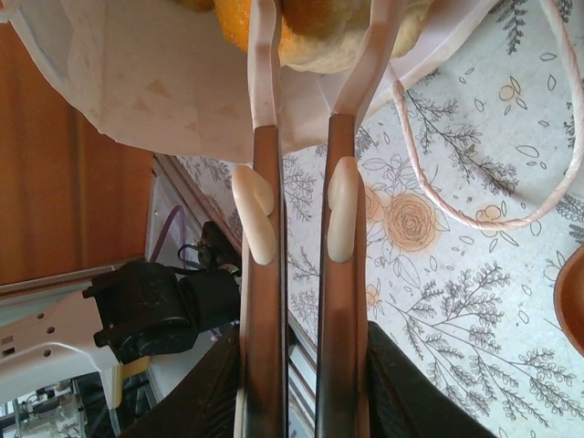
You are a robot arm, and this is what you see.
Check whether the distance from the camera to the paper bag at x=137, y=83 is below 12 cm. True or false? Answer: False
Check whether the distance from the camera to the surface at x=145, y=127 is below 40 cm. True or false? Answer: True
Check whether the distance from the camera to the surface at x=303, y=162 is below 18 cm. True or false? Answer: False
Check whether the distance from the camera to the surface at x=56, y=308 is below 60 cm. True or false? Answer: True
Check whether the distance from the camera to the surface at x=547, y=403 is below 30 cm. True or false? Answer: True
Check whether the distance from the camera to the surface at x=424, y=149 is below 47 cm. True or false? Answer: True
